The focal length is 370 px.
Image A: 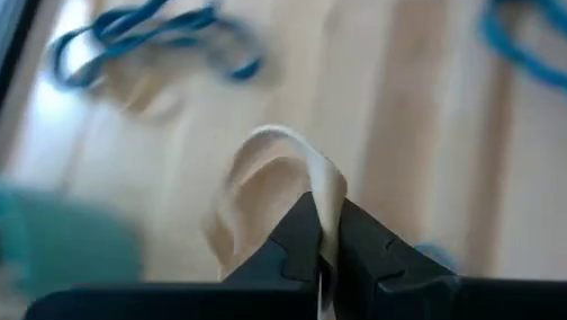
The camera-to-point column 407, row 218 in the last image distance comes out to 23.1 cm.
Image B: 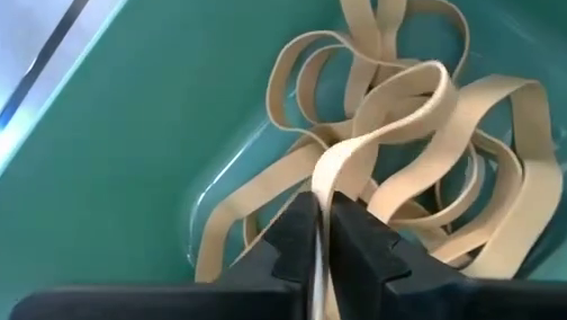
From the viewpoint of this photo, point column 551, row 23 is 16.7 cm away.
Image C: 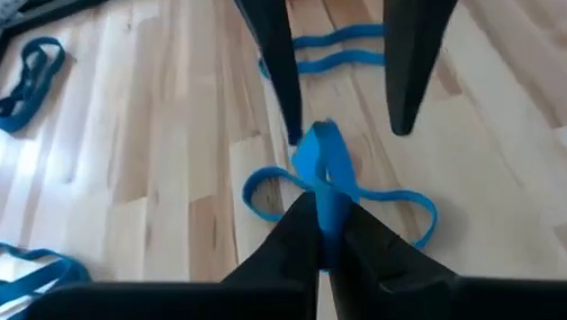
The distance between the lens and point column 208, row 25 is 46.5 cm.
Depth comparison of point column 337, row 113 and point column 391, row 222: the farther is point column 337, row 113.
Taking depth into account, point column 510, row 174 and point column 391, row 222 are 9.5 cm apart.
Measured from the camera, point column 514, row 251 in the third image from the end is 21.3 cm away.
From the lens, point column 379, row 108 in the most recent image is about 32.8 cm away.
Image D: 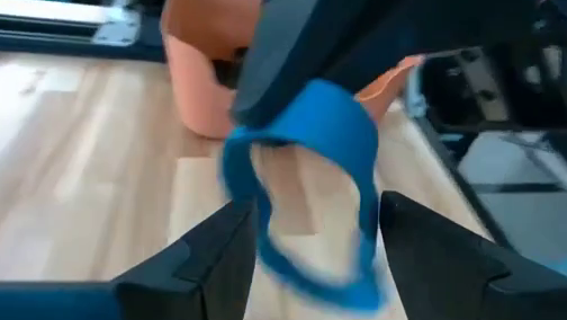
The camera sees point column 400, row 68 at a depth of 38.4 cm.
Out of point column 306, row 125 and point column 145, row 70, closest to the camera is point column 306, row 125.
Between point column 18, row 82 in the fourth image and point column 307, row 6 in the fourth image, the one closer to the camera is point column 307, row 6 in the fourth image.
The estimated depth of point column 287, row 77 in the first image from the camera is 26.9 cm.
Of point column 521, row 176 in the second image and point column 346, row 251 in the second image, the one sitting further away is point column 521, row 176 in the second image.
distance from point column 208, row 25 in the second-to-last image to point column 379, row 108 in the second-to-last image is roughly 26.2 cm
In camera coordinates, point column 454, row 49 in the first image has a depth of 24.3 cm.
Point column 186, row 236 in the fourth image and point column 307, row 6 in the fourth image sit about 5.5 cm from each other.
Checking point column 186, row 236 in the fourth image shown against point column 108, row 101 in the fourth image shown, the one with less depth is point column 186, row 236 in the fourth image shown.
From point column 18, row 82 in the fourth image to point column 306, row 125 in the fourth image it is 49.8 cm.
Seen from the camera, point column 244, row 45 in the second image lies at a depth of 18.0 cm.
